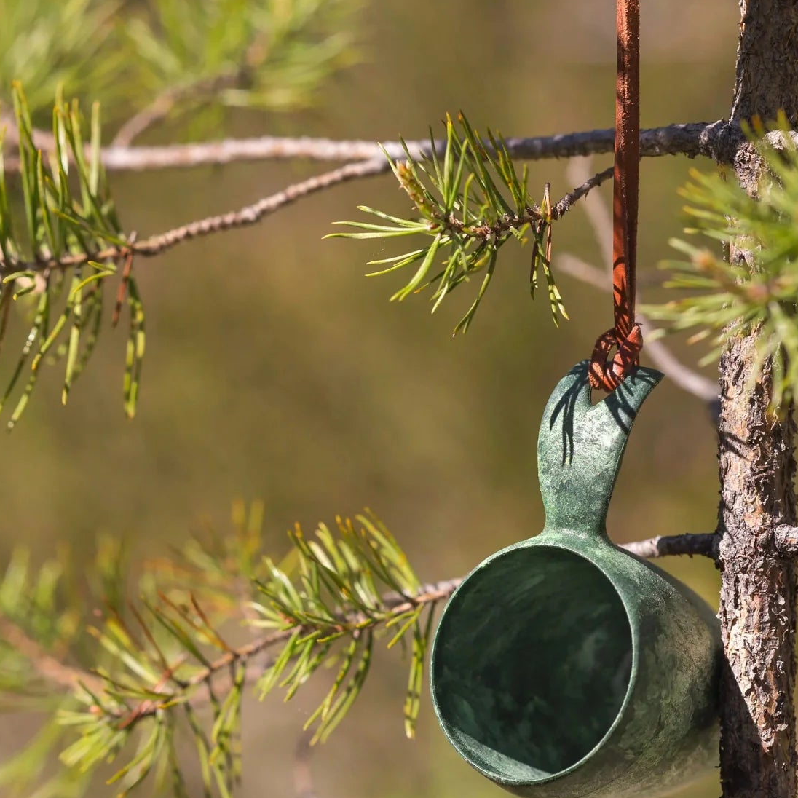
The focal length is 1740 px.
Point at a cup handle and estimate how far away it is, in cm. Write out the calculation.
Position in the image: (585, 447)
Opposite edges: (558, 530), (636, 368)
Size in pixels = √((636 − 558)² + (530 − 368)²) = 180 px
Actual size ≈ 5.8 cm
Depth = focal length × actual size / size in pixels = 1740 × 5.8 / 180 = 56.1 cm
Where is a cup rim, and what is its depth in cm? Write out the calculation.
Position in the image: (590, 556)
Opposite edges: (500, 785), (581, 533)
Size in pixels = √((581 − 500)² + (785 − 533)²) = 265 px
Actual size ≈ 8.4 cm
Depth = focal length × actual size / size in pixels = 1740 × 8.4 / 265 = 55.2 cm
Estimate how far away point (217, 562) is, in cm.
77.3
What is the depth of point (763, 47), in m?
0.548
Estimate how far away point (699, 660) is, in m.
0.560
